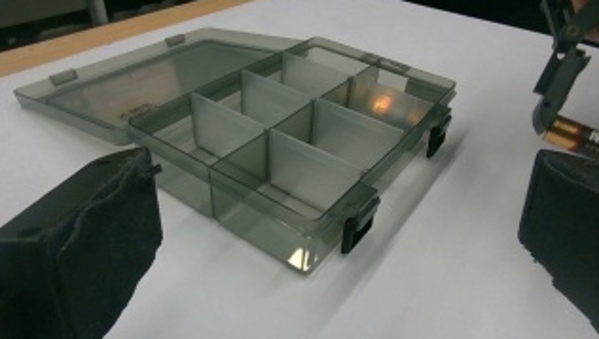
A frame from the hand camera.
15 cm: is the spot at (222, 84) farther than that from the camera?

yes

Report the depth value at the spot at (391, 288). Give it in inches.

8.0

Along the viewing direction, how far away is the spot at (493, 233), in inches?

9.4

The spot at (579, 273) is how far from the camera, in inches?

3.0

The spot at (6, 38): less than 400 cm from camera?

yes

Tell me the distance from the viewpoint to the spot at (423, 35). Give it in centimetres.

52.6

